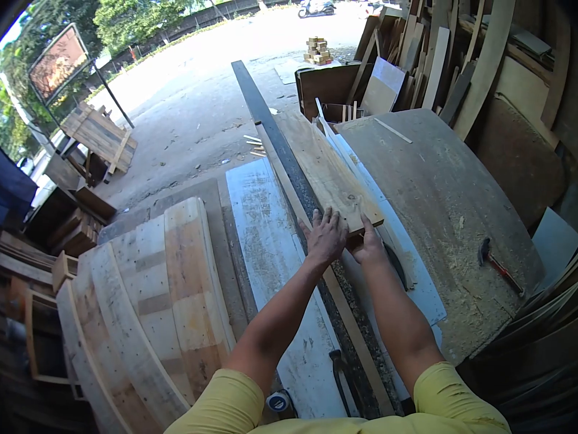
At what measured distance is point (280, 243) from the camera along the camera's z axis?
2.196 feet

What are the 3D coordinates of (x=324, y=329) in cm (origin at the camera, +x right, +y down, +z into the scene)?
(9.1, 29.1, 52.8)

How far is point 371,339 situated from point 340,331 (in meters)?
0.083

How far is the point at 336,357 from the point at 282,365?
0.459 ft

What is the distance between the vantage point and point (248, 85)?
1206 millimetres

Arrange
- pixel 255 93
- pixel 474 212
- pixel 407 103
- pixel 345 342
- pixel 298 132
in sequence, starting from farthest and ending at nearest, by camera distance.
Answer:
pixel 407 103
pixel 255 93
pixel 298 132
pixel 474 212
pixel 345 342

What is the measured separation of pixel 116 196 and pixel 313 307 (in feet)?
8.783

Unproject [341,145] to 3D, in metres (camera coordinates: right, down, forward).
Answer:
(0.203, -0.277, 0.830)

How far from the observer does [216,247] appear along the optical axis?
67.8cm

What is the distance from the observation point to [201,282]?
1.764 feet

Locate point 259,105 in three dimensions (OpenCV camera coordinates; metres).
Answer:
(-0.152, -0.574, 1.051)

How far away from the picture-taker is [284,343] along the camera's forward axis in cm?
35.0

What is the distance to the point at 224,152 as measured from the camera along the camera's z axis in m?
2.107

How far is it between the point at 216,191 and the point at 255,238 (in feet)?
0.861

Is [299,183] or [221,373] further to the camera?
[299,183]

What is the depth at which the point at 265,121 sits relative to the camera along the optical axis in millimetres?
950

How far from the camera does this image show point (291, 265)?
63.1cm

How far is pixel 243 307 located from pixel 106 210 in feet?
8.037

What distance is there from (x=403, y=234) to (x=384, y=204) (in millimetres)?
119

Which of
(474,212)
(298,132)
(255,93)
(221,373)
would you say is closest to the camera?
(221,373)

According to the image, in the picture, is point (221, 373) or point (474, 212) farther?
point (474, 212)

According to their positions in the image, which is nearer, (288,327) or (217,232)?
(288,327)

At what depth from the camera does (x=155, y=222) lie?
66.7cm
